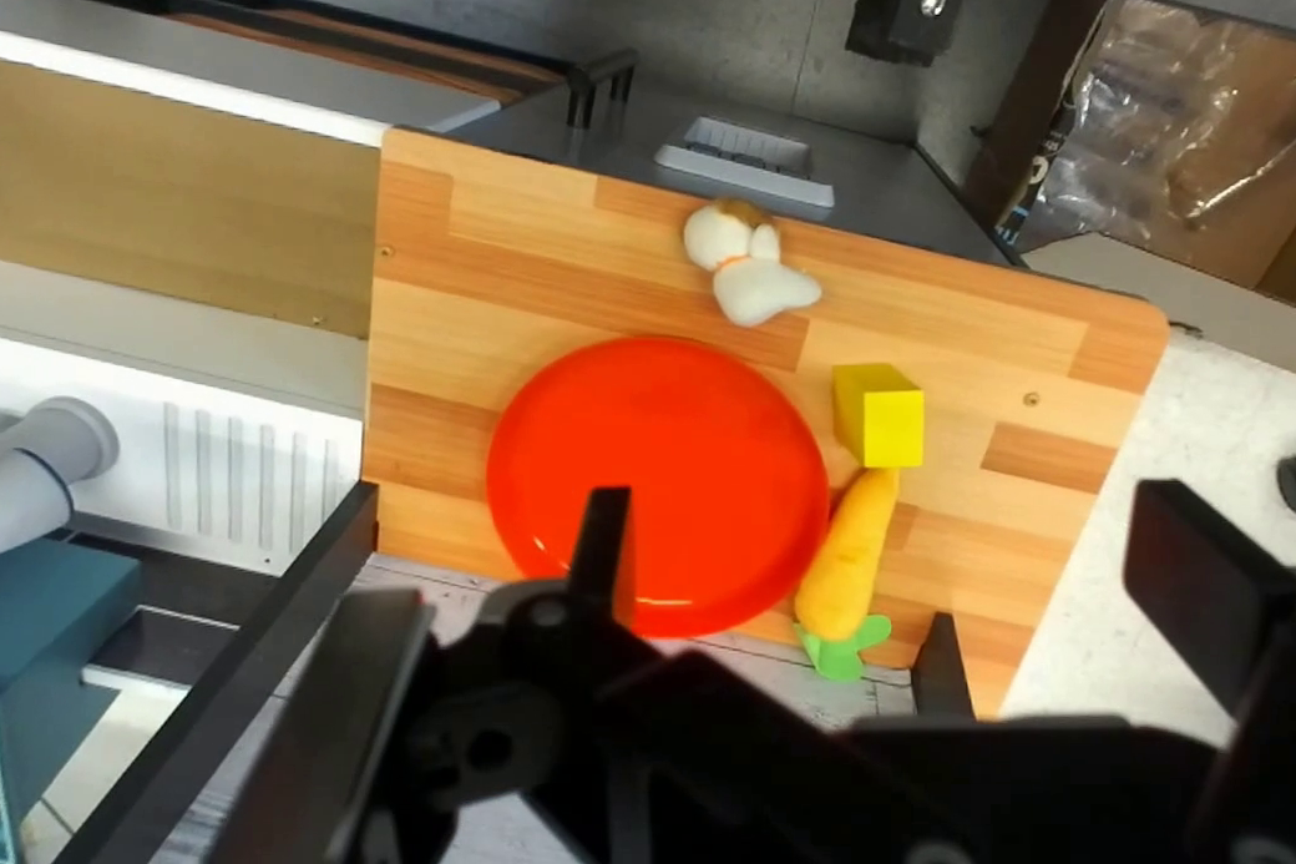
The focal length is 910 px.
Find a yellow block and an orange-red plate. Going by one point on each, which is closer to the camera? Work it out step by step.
Yellow block: pixel (891, 424), depth ≈ 43.7 cm
Orange-red plate: pixel (668, 453), depth ≈ 49.5 cm
Depths: 43.7 < 49.5
Answer: yellow block
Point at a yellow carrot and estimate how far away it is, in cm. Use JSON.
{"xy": [854, 554], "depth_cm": 49.0}
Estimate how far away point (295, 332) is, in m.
0.571
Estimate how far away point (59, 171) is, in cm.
54.4
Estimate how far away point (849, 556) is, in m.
0.492
